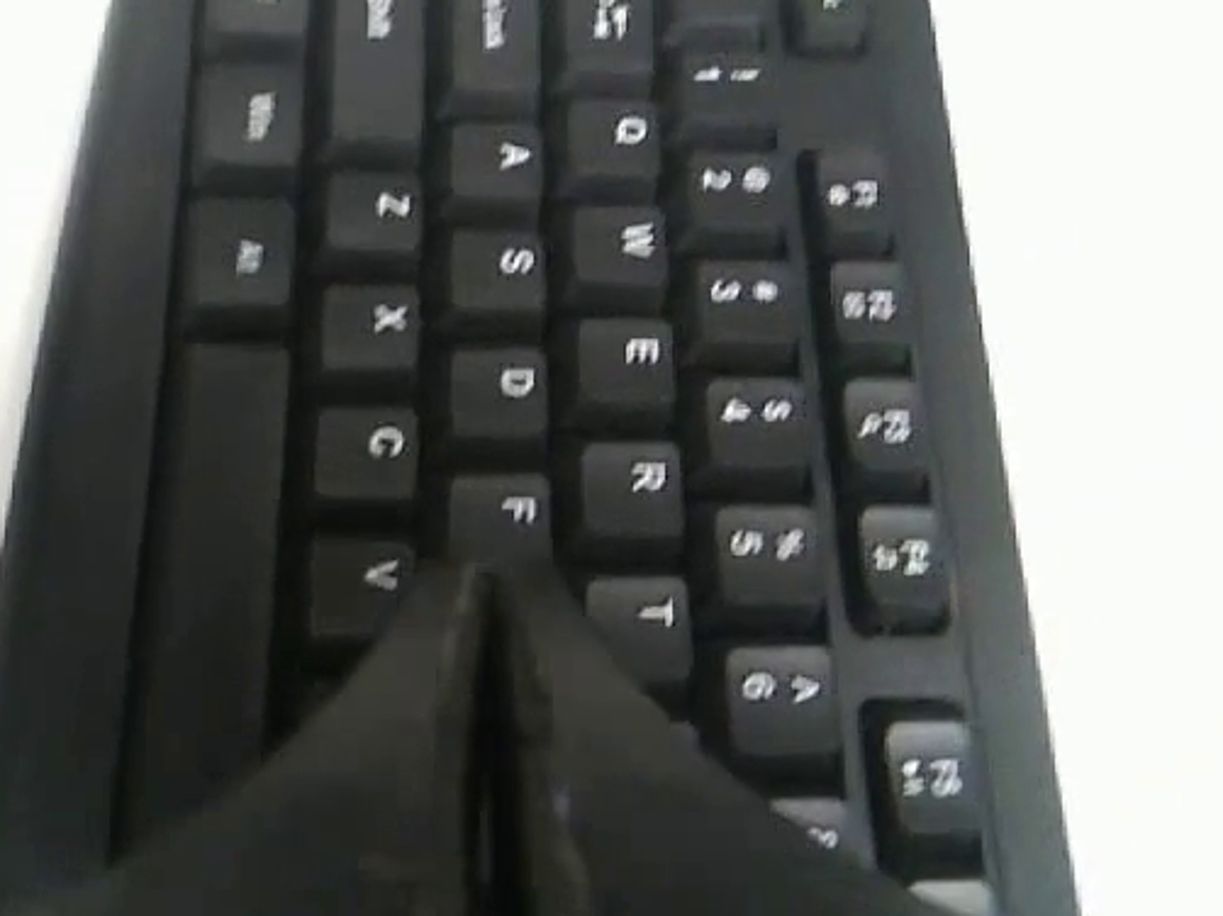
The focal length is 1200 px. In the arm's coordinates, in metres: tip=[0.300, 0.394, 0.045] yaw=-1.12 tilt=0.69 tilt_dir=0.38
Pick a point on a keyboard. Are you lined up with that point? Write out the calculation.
Keyboard: pixel (478, 244)
Going straight down, the gripper lands at: (448, 735)
Offset right in the image ~ 0.002 m
Offset up in the image ~ 0.070 m
Image right, in the arm's axes = (cos(yaw), sin(yaw)) = (cos(-1.12), sin(-1.12)) = (0.436, -0.900)
Image up, in the arm's axes = (-sin(yaw), cos(yaw)) = (0.900, 0.436)
Move = offset right * image right + offset up * image up = 0.002 * (0.436, -0.900) + 0.070 * (0.900, 0.436) = (0.064, 0.029) m
New position = tip + move = (0.300, 0.394) + (0.064, 0.029) = (0.364, 0.423) m
Length of the move = sqrt(0.064**2 + 0.029**2) = 0.070 m
Lined up (within 0.02 m)? 0.070 >= 0.02, so no
